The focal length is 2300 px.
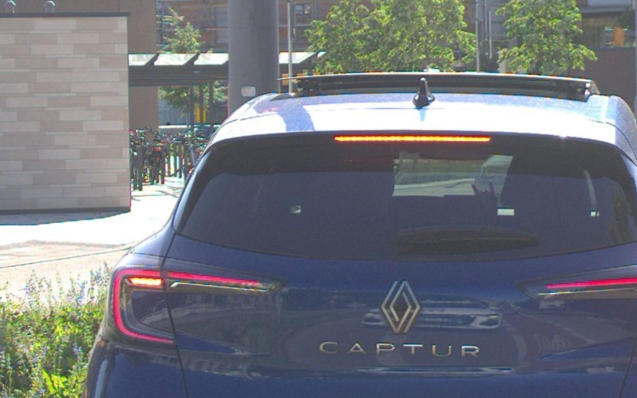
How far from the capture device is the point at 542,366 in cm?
555

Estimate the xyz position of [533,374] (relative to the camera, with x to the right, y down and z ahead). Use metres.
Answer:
(0.52, 0.42, 5.54)

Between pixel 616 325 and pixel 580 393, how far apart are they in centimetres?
19

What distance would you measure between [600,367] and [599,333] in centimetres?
8

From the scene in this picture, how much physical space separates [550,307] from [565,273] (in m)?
0.10

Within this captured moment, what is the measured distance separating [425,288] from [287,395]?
428 mm

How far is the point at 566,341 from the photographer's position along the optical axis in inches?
219

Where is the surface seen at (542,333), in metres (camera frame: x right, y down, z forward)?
(0.54, 0.32, 5.55)

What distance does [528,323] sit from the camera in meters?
5.49

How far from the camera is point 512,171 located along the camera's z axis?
18.4 feet

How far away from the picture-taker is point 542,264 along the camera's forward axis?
5.52m

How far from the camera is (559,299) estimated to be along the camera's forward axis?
5.51m

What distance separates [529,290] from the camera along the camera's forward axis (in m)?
5.57

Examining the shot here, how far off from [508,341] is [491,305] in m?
0.10

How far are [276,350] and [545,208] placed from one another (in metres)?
0.78

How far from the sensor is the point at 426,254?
5533 millimetres

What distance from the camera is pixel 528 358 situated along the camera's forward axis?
5.54m

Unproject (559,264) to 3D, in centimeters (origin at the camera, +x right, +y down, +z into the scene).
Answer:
(58, 16, 553)
